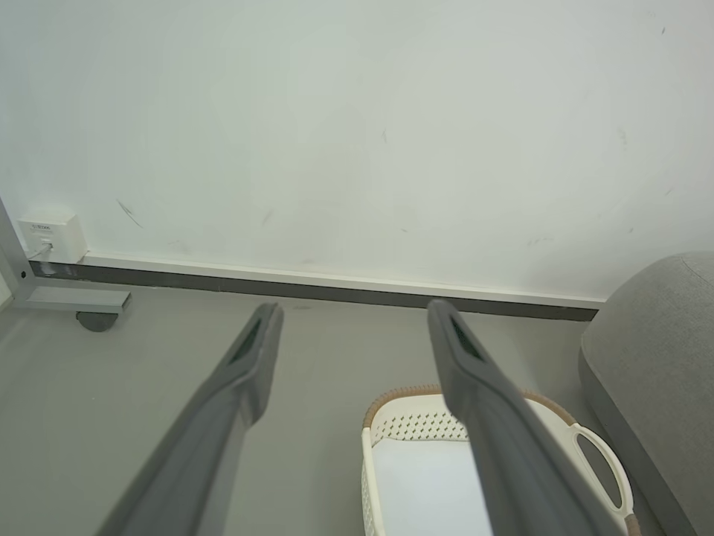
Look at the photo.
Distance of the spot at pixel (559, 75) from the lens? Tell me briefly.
Close to 60.6cm.

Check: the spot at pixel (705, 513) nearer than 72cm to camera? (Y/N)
Y

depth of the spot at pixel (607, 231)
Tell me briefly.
I'd estimate 78.0cm.

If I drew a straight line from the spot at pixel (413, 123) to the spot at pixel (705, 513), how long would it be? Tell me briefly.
Around 67.8cm.

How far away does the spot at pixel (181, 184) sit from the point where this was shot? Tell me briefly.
It's roughly 67.2cm from the lens.

